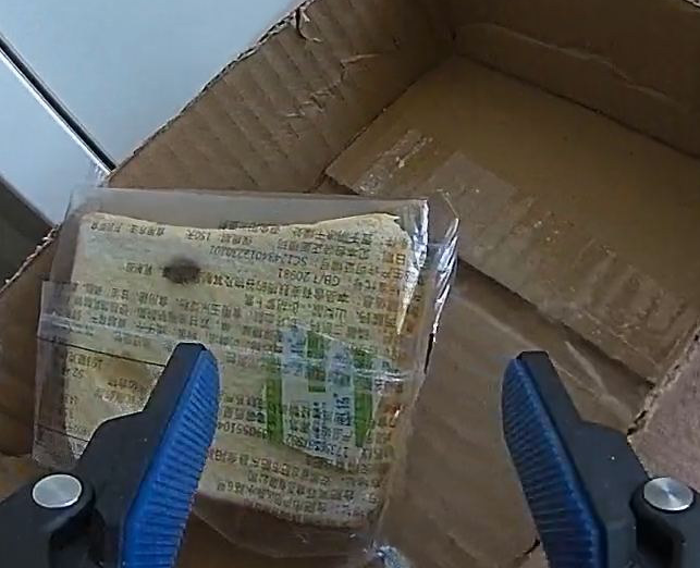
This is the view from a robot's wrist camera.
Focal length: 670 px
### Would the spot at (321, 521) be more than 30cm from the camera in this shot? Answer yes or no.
no

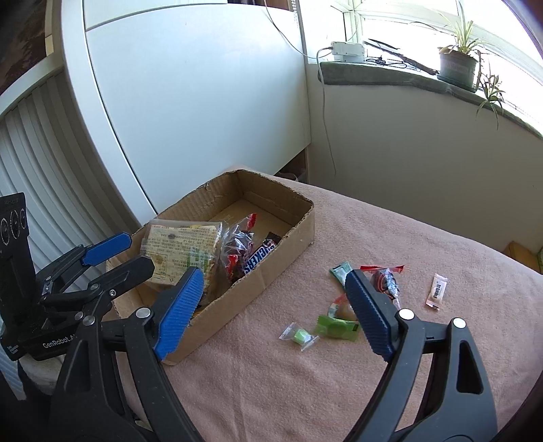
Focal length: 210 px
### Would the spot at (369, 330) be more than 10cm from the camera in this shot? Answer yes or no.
no

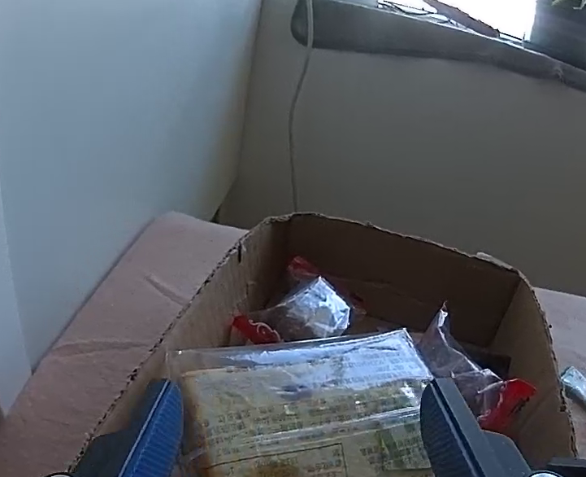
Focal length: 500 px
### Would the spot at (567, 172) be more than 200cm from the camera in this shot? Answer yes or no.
no

